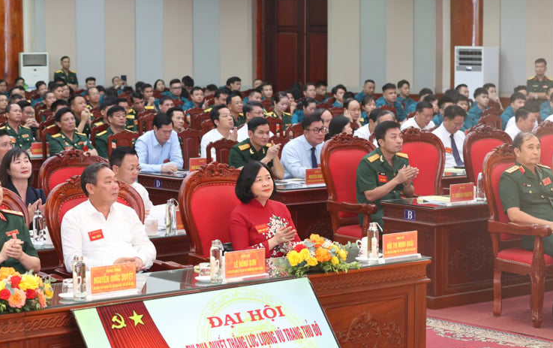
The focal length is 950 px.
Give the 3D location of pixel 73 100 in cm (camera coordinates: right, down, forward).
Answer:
(-209, -75, 977)

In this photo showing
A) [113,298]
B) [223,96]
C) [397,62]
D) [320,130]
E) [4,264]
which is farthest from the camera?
[397,62]

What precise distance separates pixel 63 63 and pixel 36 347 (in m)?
15.3

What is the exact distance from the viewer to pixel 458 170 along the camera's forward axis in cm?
744

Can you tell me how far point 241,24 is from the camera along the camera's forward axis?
17325 millimetres

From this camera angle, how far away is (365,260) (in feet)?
12.5

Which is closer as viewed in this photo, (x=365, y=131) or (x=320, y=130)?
(x=320, y=130)

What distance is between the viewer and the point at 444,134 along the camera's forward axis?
7904 millimetres

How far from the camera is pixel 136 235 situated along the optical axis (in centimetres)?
412

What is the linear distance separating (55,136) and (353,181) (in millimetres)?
2505

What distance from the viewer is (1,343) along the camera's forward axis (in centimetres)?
290

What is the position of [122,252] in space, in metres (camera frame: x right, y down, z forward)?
(-0.65, 0.33, 4.02)

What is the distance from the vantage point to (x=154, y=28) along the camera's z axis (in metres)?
17.8

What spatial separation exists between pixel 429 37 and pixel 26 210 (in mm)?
12502

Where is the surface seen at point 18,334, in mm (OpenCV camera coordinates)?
(-798, 497, 2931)

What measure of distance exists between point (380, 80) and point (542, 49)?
2912 mm

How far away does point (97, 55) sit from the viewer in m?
18.1

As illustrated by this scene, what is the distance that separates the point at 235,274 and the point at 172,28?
14.8 m

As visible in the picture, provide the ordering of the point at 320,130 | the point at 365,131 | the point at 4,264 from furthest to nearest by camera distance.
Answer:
the point at 365,131 → the point at 320,130 → the point at 4,264

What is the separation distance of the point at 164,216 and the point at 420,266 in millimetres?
1721

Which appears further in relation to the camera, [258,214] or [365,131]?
[365,131]

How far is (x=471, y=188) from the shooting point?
565 cm
